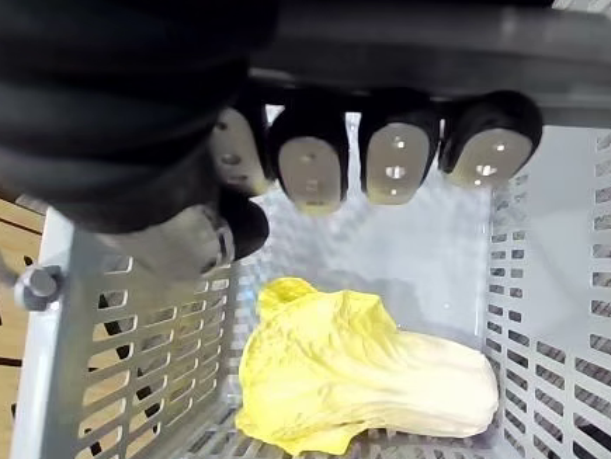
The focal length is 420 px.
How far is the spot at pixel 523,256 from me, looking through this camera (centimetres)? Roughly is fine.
Roughly 28 cm from the viewpoint.

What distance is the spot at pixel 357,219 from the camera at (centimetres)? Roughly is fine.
36 cm or so.

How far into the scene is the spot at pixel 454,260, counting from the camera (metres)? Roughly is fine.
The depth is 0.35 m.

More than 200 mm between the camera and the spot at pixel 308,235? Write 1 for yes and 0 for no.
1

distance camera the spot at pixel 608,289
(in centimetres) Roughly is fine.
Estimated at 19 cm.

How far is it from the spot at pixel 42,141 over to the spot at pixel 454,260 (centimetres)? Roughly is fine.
Close to 34 cm.

